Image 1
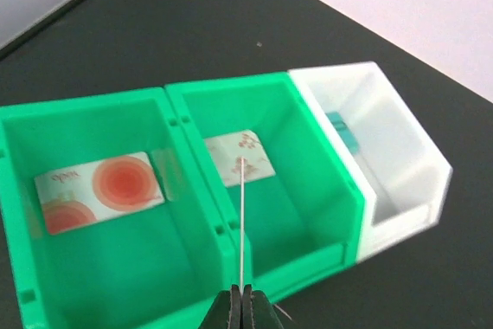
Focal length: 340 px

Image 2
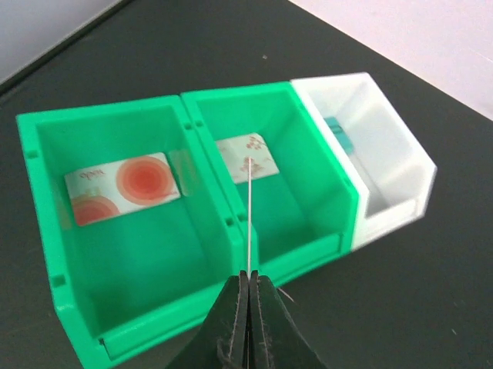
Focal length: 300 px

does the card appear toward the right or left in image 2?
left
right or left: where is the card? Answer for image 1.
left
